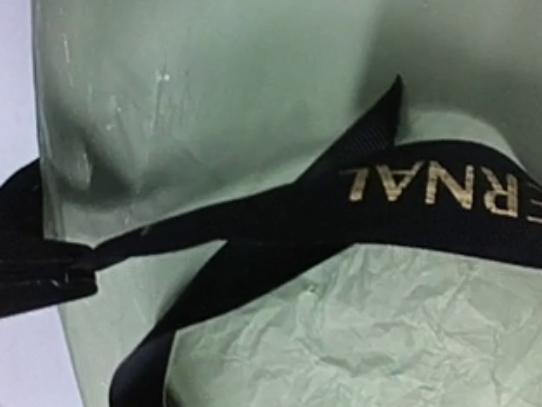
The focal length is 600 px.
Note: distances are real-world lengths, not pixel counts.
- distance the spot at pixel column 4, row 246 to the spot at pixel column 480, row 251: 0.105 meters
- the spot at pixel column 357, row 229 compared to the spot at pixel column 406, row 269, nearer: the spot at pixel column 357, row 229
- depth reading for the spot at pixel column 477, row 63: 0.121 meters
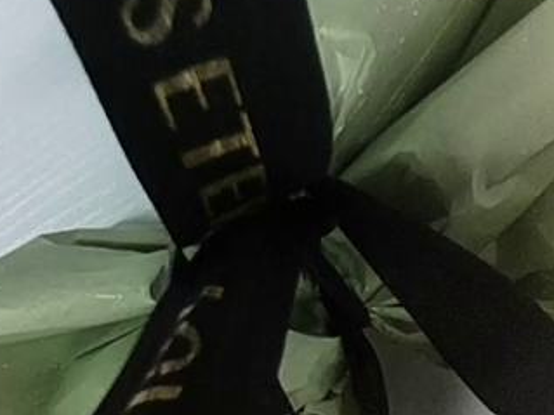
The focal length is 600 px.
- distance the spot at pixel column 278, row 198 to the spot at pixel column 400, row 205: 0.030 meters
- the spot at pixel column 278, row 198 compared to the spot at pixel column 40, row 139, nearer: the spot at pixel column 278, row 198
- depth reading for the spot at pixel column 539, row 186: 0.119 meters
